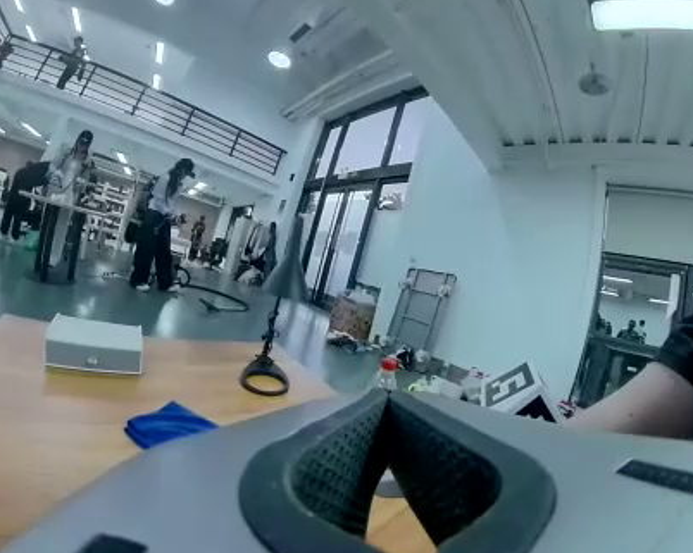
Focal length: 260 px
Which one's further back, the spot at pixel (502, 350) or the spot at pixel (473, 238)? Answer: spot at pixel (473, 238)
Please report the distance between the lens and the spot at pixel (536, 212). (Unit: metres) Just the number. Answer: 2.13
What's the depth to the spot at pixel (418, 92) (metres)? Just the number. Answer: 3.84
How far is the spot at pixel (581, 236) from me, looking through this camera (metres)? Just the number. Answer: 1.81
